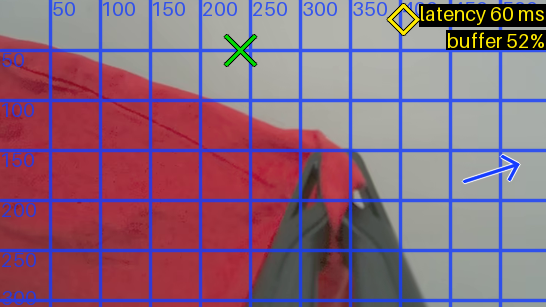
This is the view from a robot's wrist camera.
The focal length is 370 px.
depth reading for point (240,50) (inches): 14.6
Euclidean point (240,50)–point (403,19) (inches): 6.8
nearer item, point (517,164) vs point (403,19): point (403,19)
